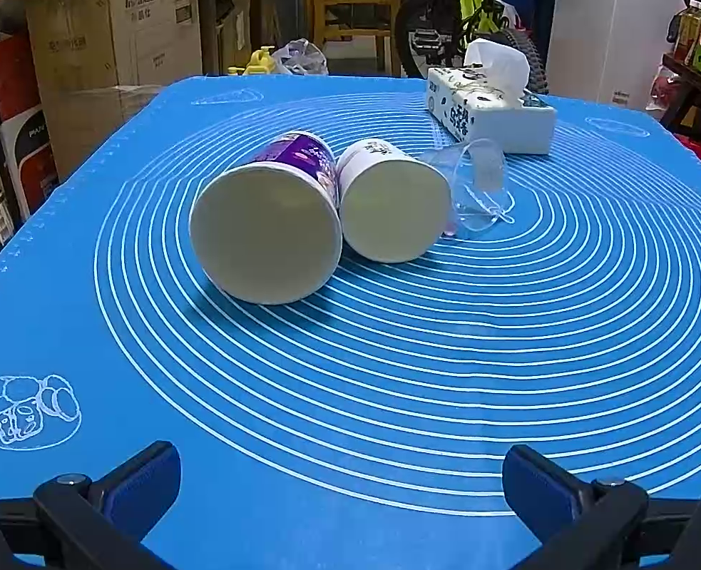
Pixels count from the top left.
Seen from the camera, the blue mat at 344,399 lies at a depth of 0.244 metres.
The distance between the lens and the spot at 689,27 is 1.045 metres.
The distance between the lens and the spot at 264,415 is 0.234 metres.
The actual distance between the purple paper cup at 267,217 and the white paper cup at 392,200 is close to 0.080 metres.
In this image, the depth of the tissue box at 490,106 is roughly 0.453 metres.
The estimated depth of the purple paper cup at 267,217 from the camera is 0.268 metres.
